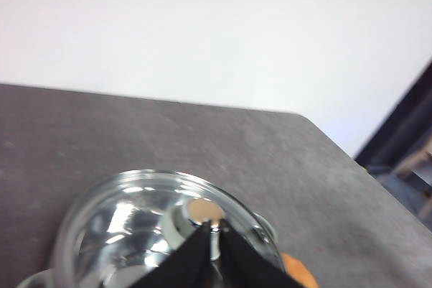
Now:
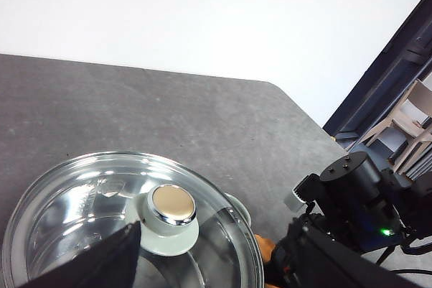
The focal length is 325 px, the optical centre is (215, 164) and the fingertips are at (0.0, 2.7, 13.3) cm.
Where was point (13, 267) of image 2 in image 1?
[63, 266]
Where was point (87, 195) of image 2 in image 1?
[127, 209]
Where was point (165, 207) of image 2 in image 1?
[198, 217]
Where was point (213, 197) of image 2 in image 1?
[241, 214]
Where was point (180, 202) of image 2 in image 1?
[211, 213]
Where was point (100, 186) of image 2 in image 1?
[140, 201]
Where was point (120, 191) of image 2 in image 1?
[156, 207]
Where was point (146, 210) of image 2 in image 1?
[181, 220]
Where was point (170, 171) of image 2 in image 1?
[201, 190]
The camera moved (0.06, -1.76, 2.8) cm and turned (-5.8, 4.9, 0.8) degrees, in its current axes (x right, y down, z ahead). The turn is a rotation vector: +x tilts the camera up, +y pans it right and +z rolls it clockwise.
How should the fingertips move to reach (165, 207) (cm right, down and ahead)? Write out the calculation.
Same point in image 1: (198, 217)
Lens distortion: small
Corrected for the turn = (198, 217) rotated by (5.8, -4.9, -0.8) degrees = (171, 184)
Parallax in y = 184 - 207 = -23 px
Pixels from centre = 184 - 164 = 20 px
Depth = (focal length * move down - pixels from centre * move ahead) / parallax = (325 * (-1.76) - 20 * 2.8) / (-23) = (-572 - 56) / (-23) = -628 / (-23) = 27.3 cm
Right of the camera = (x - centre x) * depth / focal length = (165 - 215) * 27.3 / 325 = -4.2 cm
Down from the camera = (y - centre y) * depth / focal length = (207 - 164) * 27.3 / 325 = 3.6 cm
Offset = (right, down, depth) - fingertips = (-4.2, 3.6, 27.3) - (0.0, 2.7, 13.3) = (-4.2, 0.9, 14.0) cm
Between the fingers? no
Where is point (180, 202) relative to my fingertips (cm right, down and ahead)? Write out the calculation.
Same point in image 1: (211, 213)
Lens distortion: small
Corrected for the turn = (211, 213) rotated by (5.8, -4.9, -0.8) degrees = (184, 180)
Parallax in y = 180 - 202 = -22 px
Pixels from centre = 180 - 164 = 16 px
Depth = (focal length * move down - pixels from centre * move ahead) / parallax = (325 * (-1.76) - 16 * 2.8) / (-22) = (-572 - 44.8) / (-22) = -616.8 / (-22) = 28.0 cm
Right of the camera = (x - centre x) * depth / focal length = (180 - 215) * 28.0 / 325 = -3.0 cm
Down from the camera = (y - centre y) * depth / focal length = (202 - 164) * 28.0 / 325 = 3.3 cm
Offset = (right, down, depth) - fingertips = (-3.0, 3.3, 28.0) - (0.0, 2.7, 13.3) = (-3.0, 0.6, 14.7) cm
Between the fingers? no
